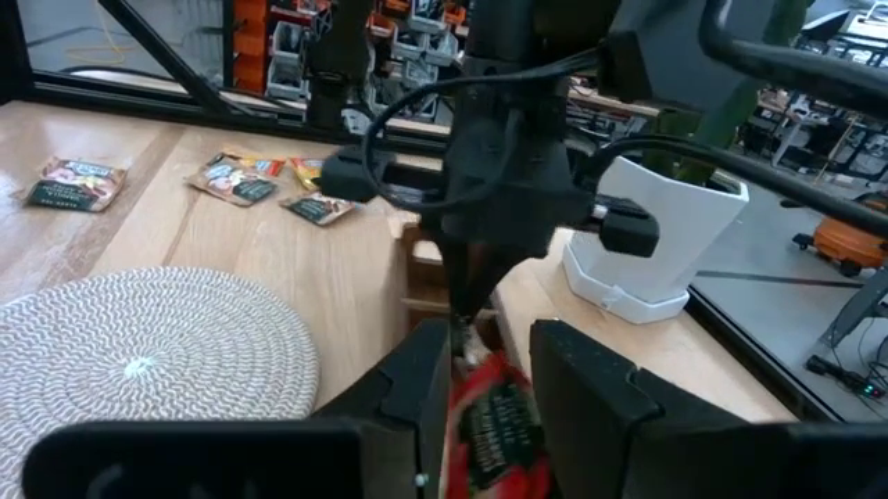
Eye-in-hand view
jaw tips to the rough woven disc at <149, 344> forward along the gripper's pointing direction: 0.137 metres
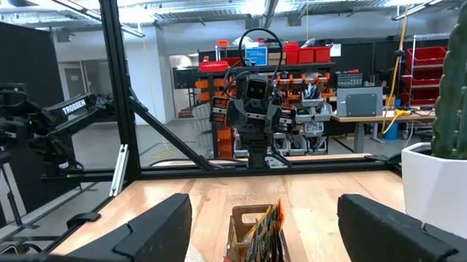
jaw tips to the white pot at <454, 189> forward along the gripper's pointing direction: 0.229 metres
